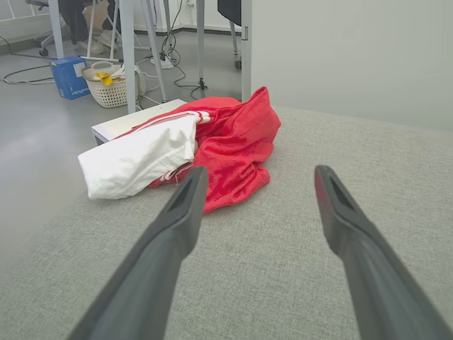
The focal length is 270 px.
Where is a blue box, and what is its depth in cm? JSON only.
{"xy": [67, 66], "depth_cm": 125.9}
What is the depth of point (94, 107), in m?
1.284
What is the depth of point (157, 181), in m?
0.284
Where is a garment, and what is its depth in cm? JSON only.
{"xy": [236, 134], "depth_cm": 27.0}
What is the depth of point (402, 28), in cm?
53.4
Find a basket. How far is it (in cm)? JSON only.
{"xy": [109, 95], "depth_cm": 119.4}
